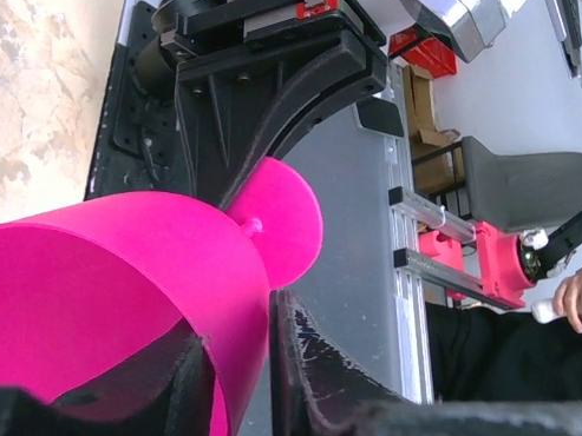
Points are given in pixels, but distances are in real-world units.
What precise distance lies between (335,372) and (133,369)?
3.5 cm

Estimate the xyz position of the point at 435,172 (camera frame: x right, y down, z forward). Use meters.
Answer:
(0.699, -0.221, 2.488)

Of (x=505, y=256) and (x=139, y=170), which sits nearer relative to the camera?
(x=139, y=170)

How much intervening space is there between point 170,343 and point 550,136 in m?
2.664

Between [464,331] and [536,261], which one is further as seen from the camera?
[464,331]

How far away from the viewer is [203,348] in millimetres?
106

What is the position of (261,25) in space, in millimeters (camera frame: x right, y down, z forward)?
(-14, -88, 230)

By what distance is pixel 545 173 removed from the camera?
7.654 ft

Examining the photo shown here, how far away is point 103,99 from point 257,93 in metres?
0.336

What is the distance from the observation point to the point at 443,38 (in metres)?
0.216

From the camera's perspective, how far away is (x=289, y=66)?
240mm

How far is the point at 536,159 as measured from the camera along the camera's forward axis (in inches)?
94.01

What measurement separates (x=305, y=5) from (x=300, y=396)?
7.34 inches

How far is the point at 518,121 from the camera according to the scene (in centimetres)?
254.0

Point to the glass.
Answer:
(92, 283)

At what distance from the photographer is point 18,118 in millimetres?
454

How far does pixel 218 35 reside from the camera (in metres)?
0.250

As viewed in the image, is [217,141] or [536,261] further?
[536,261]
